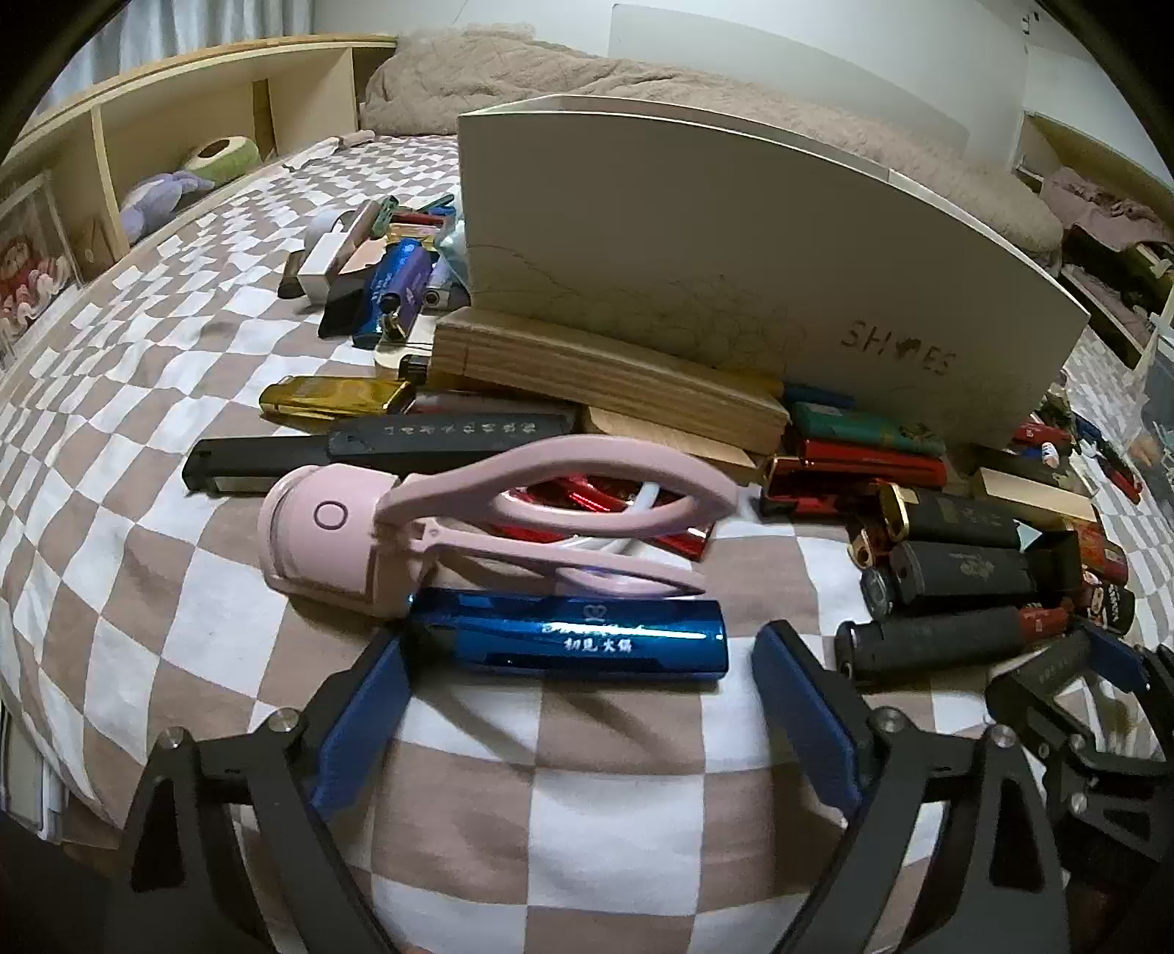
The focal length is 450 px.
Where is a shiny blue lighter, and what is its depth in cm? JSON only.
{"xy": [572, 637], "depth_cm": 10.3}
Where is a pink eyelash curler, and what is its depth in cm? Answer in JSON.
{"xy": [352, 538], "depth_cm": 9.2}
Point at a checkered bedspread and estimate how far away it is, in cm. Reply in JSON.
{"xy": [523, 816], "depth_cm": 8.4}
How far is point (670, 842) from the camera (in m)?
0.081
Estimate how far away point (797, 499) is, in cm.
14.1
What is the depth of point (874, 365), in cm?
15.8
